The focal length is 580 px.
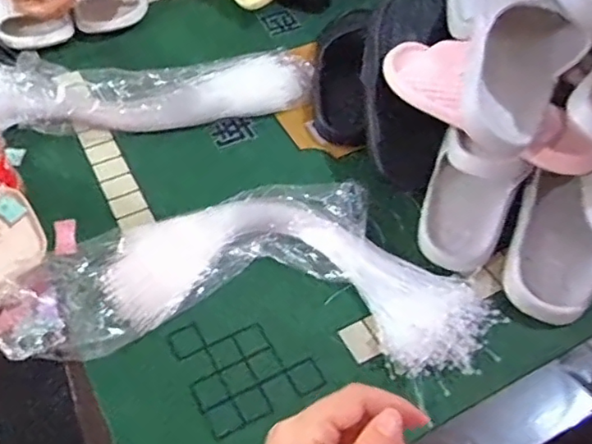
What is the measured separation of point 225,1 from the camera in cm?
90.5

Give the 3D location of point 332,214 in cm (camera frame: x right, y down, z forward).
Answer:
(4.1, -0.8, 64.1)

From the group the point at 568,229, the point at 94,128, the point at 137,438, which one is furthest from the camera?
the point at 94,128

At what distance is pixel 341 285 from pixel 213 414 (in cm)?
18.4

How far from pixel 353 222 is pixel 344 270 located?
0.187 feet

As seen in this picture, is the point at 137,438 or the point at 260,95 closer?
the point at 137,438

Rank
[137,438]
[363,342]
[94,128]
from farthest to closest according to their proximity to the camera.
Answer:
1. [94,128]
2. [363,342]
3. [137,438]

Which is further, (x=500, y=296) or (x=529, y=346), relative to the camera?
(x=529, y=346)

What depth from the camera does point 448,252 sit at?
0.634 meters

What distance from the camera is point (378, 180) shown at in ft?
2.192

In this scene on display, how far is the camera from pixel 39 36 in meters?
0.816

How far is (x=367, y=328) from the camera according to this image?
0.586 meters

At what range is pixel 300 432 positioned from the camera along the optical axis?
0.292 m

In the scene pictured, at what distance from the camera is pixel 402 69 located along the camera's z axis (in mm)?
689

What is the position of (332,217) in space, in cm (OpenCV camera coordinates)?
(4.0, -0.5, 64.0)

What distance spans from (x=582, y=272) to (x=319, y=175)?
311 mm

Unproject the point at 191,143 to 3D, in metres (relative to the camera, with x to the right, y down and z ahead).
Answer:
(-0.133, -0.101, 0.737)

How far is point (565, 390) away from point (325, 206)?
0.984ft

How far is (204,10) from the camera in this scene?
2.934 feet

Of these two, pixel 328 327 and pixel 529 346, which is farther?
pixel 529 346

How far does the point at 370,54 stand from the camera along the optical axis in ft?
2.307

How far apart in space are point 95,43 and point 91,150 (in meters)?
0.223

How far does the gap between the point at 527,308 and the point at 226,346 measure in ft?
1.011
